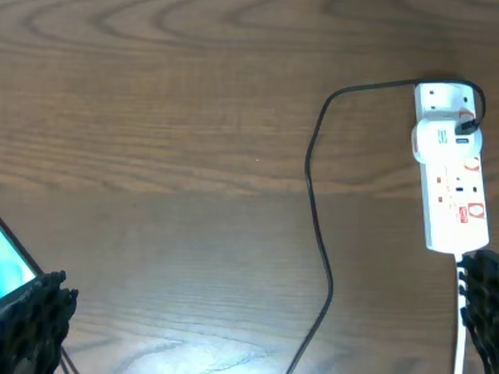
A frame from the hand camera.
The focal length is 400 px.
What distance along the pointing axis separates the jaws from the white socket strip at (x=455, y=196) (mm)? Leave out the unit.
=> 324
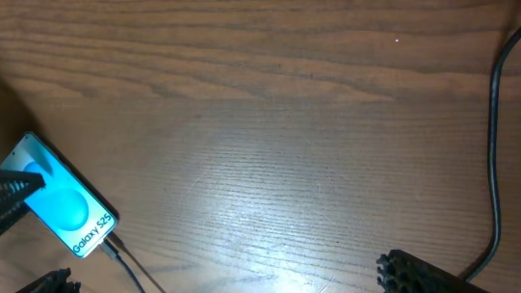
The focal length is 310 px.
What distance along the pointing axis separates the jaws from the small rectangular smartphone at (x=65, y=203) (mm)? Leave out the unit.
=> 234
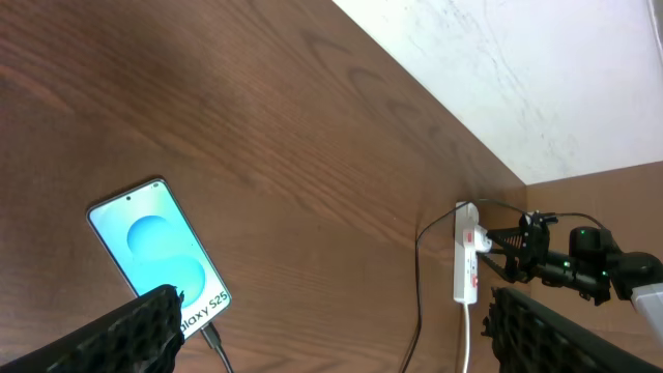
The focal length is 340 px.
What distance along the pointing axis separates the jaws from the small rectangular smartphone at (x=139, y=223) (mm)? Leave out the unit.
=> 184
